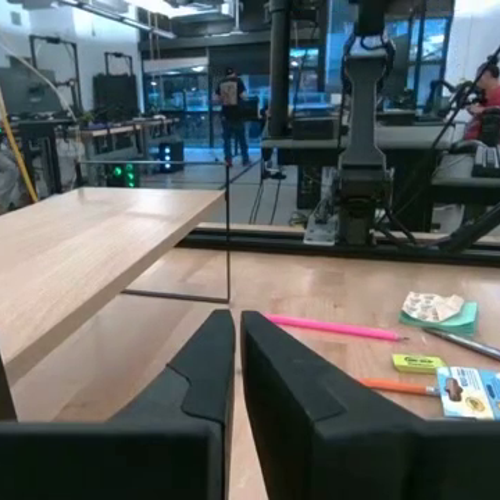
Input: Which way should the wrist camera pan, left or right, to bring the orange pencil at x=425, y=390 to the middle of the image?
Output: right
Input: Suppose a bug flipped the camera feed horizontally. Would the pink pencil at x=342, y=328 then show up to the right or left of the orange pencil at x=425, y=390?
Output: right
Input: Which word, left or right, makes 'the yellow eraser at x=410, y=363 is not to the ___ of the gripper' true from the camera's view?
Output: left
Input: If the image is split into two equal columns numbered 0 and 1 from the left, which holds the pink pencil at x=342, y=328, column 0 or column 1?
Output: column 1
